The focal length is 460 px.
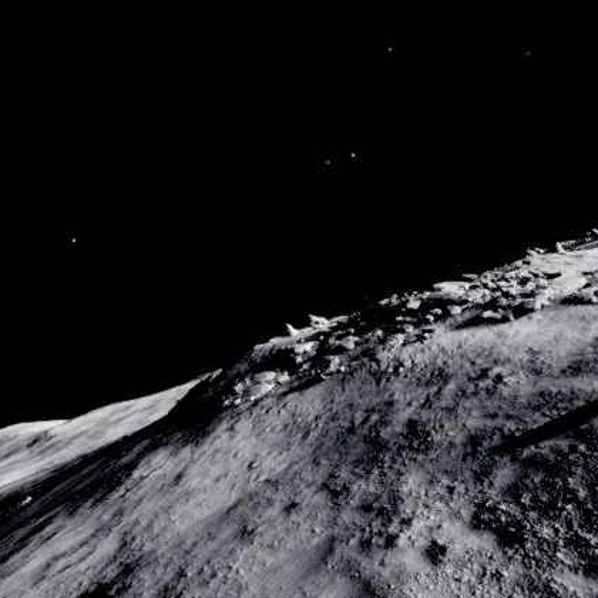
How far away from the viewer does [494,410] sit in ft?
36.6

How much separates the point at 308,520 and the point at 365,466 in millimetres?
2346

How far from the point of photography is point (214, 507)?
445 inches

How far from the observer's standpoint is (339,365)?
20024mm

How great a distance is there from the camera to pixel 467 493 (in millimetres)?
7973

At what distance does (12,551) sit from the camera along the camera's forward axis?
12303mm

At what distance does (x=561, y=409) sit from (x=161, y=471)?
40.1 feet

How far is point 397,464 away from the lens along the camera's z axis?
33.2 ft

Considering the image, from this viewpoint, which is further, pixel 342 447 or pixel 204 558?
pixel 342 447

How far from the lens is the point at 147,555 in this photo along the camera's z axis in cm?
977

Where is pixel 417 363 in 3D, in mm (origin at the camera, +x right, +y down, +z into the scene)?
(4256, 2527, 17079)

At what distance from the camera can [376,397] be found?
50.0ft

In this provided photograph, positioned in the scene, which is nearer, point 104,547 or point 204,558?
point 204,558

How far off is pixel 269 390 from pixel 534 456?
45.5 feet

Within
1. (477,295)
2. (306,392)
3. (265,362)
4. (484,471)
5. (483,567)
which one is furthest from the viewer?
(265,362)

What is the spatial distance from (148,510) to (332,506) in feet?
20.6

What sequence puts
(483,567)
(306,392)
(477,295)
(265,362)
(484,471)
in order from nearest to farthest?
(483,567) → (484,471) → (306,392) → (477,295) → (265,362)

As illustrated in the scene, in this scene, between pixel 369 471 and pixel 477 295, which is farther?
pixel 477 295

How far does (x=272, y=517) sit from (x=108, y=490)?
8.72 meters

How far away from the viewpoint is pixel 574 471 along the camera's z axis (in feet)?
25.1

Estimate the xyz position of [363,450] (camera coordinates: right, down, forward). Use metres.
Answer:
(1.64, 4.00, 11.62)

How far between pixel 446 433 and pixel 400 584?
216 inches

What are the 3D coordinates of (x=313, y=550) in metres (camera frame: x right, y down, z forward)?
(0.26, 4.46, 7.58)
